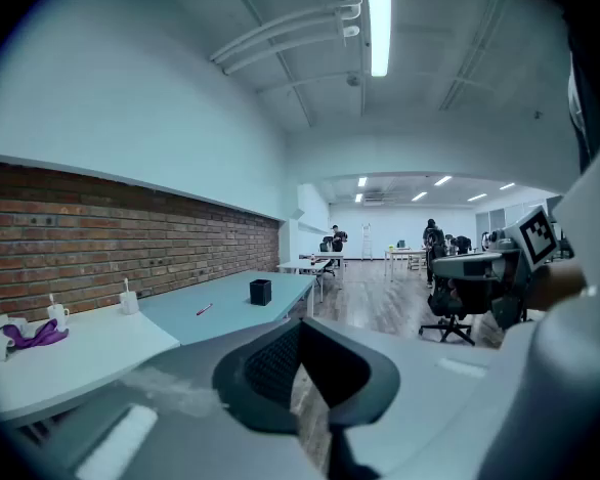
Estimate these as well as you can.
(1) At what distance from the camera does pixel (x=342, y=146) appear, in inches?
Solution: 86.3
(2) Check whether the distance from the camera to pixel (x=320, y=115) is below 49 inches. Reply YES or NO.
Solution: NO
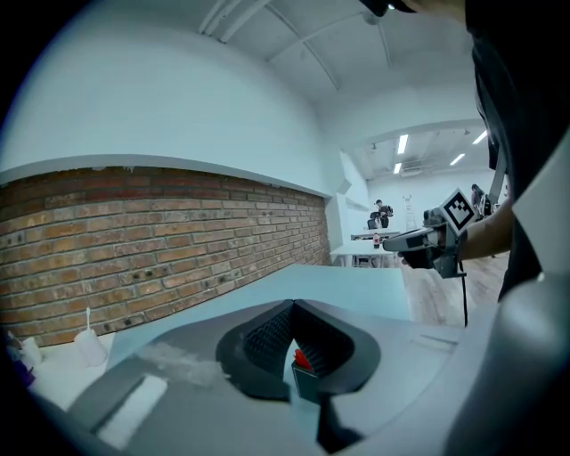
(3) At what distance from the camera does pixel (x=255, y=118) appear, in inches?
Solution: 29.6
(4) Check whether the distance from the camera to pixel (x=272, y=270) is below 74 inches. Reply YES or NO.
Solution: YES
